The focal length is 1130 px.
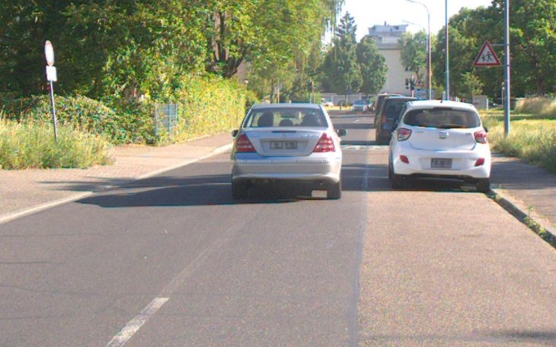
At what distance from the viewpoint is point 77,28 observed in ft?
109

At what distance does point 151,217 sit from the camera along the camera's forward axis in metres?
15.4

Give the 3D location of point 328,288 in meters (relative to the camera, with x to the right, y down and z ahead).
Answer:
(0.41, 0.89, 9.37)

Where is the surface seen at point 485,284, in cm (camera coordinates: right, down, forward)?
(173, 88, 970)

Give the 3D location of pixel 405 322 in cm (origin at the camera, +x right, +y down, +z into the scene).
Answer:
(87, 97, 796)

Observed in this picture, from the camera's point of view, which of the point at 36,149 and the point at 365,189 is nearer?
the point at 365,189

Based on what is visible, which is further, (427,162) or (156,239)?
(427,162)

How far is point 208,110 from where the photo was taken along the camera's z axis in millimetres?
49065

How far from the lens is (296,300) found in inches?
350

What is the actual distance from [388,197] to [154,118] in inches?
794

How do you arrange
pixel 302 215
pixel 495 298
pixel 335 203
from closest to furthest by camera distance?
1. pixel 495 298
2. pixel 302 215
3. pixel 335 203

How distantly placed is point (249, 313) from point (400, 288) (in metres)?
1.69

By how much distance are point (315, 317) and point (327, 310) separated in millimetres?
283

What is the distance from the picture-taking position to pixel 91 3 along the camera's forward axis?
34490mm

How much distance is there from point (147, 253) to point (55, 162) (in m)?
15.2

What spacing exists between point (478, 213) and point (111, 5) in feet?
72.4

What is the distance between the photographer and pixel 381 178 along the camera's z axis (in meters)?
23.1

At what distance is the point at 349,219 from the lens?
48.7 feet

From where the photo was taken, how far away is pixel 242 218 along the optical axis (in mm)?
14855

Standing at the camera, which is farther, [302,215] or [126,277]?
[302,215]

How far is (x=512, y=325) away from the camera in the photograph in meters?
7.95

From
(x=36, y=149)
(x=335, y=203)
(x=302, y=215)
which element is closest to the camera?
(x=302, y=215)

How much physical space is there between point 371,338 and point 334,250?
417 centimetres
